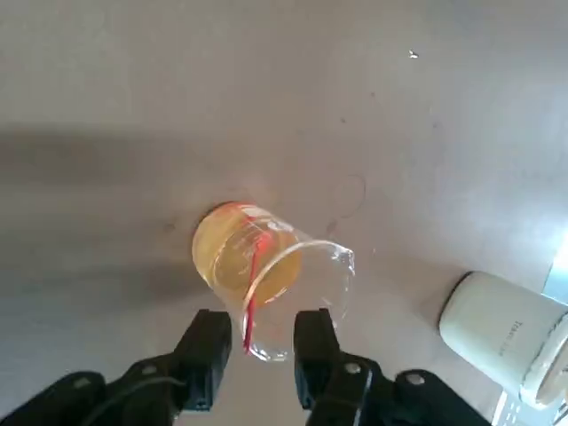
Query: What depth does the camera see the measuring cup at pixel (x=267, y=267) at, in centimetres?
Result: 17.6 centimetres
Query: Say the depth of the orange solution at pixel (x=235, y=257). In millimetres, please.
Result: 211 millimetres
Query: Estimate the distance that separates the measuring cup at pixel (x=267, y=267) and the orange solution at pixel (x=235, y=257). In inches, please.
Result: 1.6 inches
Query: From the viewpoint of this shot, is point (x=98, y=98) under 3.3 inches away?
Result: Nope
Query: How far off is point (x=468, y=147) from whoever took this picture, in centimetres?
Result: 39.5 centimetres
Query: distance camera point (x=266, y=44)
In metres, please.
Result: 0.234 metres
